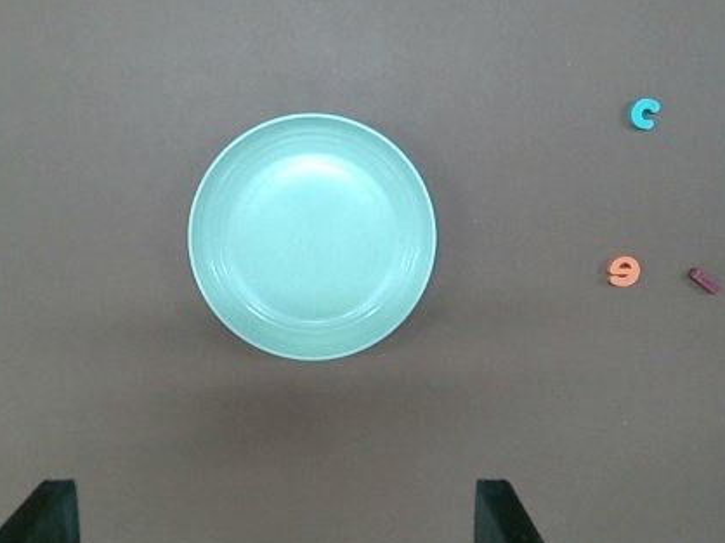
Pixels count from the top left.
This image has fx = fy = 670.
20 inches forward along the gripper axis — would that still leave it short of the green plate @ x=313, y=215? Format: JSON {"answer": false}
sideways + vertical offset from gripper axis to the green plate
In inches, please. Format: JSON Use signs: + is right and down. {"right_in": 0.1, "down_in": -1.9}
